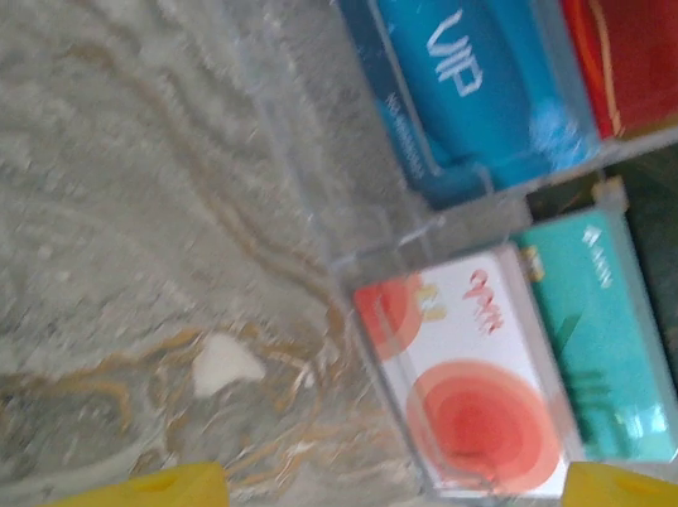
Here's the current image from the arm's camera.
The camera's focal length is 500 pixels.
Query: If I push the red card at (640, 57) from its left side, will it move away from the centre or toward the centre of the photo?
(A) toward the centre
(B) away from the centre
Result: (B)
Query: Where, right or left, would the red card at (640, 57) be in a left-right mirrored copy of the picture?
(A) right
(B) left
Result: (B)
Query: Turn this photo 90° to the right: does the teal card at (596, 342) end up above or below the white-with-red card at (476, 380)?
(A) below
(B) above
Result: (A)
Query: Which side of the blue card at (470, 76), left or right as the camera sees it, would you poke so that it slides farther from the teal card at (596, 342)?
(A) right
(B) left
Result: (A)
